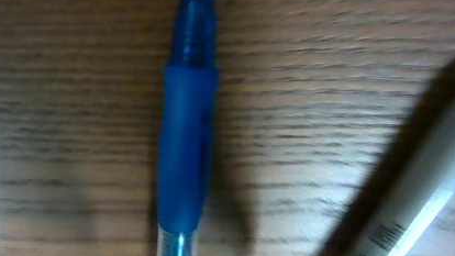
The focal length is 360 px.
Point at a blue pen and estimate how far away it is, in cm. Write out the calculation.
Location: (184, 148)
Edges: (157, 156), (210, 160)
Span in pixels = sqrt((210 - 157)^2 + (160 - 156)^2) = 53 px
Actual span ≈ 1.2 cm
Distance from the camera = focal length * actual span / span in pixels = 360 * 1.2 / 53 = 8.2 cm
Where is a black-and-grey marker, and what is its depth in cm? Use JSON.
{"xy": [413, 209], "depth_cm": 8.1}
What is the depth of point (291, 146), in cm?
8.6
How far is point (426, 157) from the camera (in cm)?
7.9
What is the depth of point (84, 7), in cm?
7.6
